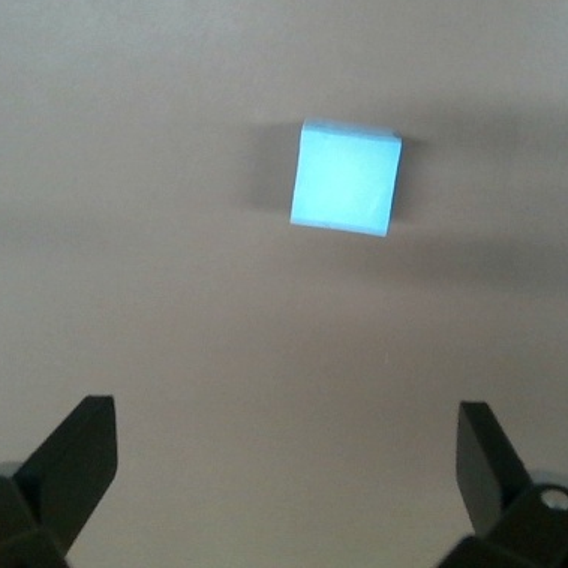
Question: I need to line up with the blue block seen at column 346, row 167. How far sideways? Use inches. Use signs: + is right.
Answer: 0.9

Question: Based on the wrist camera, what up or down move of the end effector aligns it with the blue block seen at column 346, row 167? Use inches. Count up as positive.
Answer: 2.9

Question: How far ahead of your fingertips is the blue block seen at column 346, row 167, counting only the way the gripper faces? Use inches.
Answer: 7.7

